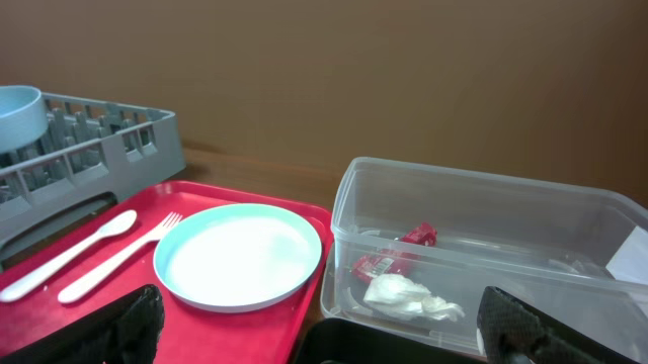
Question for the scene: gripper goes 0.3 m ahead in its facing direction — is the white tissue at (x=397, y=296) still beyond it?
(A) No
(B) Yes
(A) No
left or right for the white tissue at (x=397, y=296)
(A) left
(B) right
(B) right
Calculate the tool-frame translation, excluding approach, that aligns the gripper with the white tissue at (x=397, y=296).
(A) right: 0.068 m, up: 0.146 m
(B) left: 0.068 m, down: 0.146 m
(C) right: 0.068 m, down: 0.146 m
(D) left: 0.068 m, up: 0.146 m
(C) right: 0.068 m, down: 0.146 m
